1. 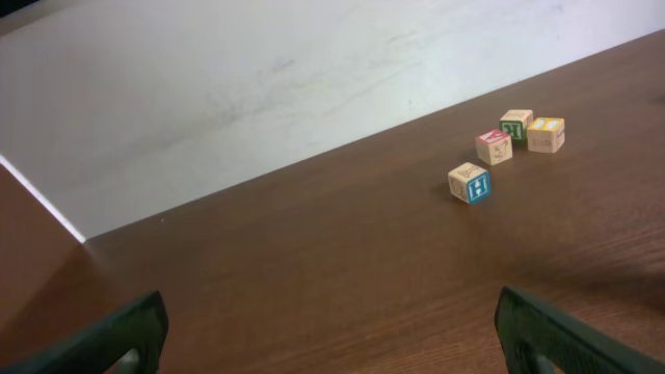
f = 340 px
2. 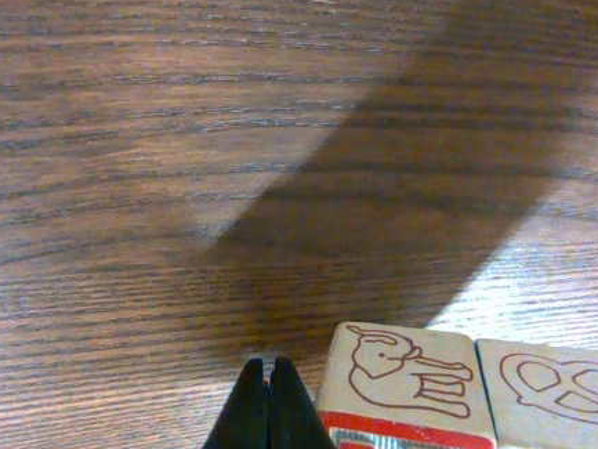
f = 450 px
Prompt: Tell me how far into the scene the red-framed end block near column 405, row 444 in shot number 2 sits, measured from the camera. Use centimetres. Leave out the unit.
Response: 7.8

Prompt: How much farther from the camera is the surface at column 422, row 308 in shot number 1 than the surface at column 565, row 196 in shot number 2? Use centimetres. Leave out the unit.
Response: 16.6

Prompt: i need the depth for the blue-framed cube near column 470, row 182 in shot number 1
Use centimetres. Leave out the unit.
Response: 35.8

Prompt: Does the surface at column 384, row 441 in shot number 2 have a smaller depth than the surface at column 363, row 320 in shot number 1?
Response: yes

